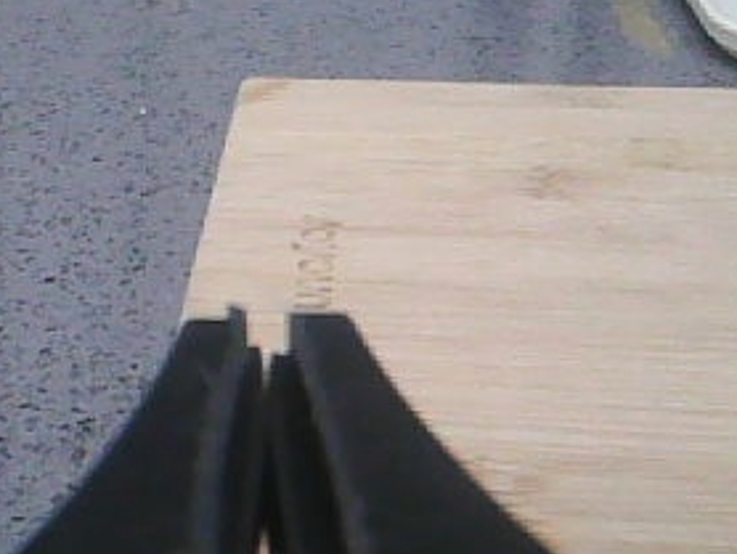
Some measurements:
What's the z-distance of pixel [595, 279] from the camera, in cm? Number only. -> 28.4
What's the z-distance of pixel [629, 269] from the camera, in cm? Number only. -> 28.8
What's the z-distance of pixel [383, 197] from the camera, in cm? Number only. -> 31.3
What's the z-distance of pixel [27, 197] from the camera, in cm? Number only. -> 33.9
What's the z-distance of pixel [25, 86] from the camera, in cm? Number only. -> 40.6
What's the z-distance of pixel [730, 552] from the camera, in cm? Number only. -> 21.6
how far away is pixel [306, 200] from the camera in this shot
Answer in cm. Number only. -> 31.1
